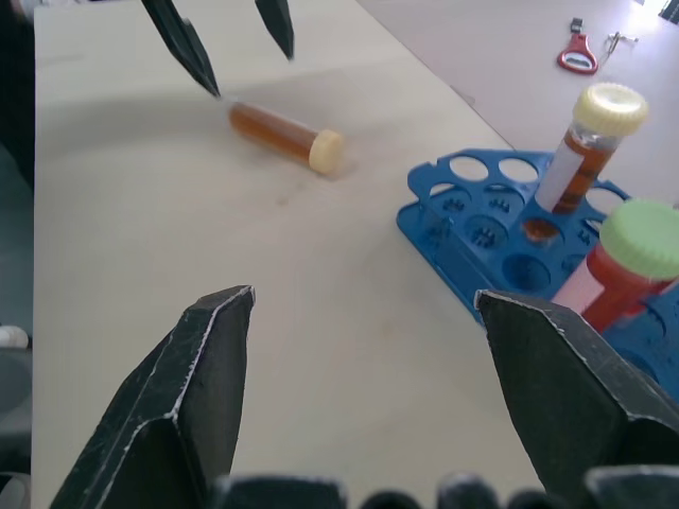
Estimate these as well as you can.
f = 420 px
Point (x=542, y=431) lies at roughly 7.5 cm from the camera.
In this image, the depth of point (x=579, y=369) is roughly 6.5 cm.
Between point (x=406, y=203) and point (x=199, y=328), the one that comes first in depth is point (x=199, y=328).
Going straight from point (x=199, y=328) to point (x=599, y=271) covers 17.6 cm.
